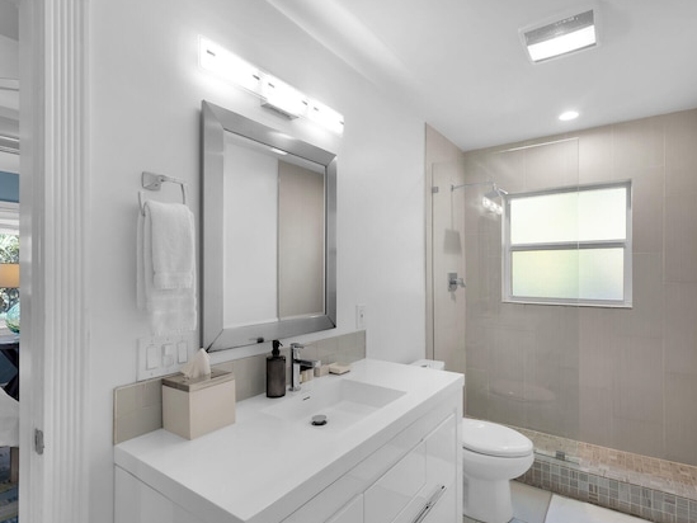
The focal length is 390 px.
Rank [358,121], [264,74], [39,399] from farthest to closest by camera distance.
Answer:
[358,121] > [264,74] > [39,399]

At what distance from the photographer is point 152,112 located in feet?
3.89

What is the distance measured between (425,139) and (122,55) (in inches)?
79.3

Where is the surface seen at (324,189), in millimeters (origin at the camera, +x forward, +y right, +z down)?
(1794, -107, -330)

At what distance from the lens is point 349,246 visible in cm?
195

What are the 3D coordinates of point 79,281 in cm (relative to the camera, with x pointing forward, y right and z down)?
(103, -69, 5)

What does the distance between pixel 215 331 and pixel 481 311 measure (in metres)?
1.99

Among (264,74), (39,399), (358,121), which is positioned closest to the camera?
(39,399)

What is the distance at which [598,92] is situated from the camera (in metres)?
2.25

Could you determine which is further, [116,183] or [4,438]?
[4,438]

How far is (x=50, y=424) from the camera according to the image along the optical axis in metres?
0.98

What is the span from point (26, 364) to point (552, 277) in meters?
2.76

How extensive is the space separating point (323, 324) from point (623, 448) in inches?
96.5

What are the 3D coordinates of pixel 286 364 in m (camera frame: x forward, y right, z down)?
(1.55, -0.24, 0.41)

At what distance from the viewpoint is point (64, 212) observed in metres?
1.00

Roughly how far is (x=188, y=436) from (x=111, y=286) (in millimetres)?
467

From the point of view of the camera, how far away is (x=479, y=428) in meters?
2.39

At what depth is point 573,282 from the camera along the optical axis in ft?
8.20

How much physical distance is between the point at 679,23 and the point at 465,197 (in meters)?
1.45

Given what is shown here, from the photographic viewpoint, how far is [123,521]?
1046 mm

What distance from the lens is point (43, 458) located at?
3.18 feet

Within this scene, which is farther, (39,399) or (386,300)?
(386,300)

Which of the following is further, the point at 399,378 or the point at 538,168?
the point at 538,168
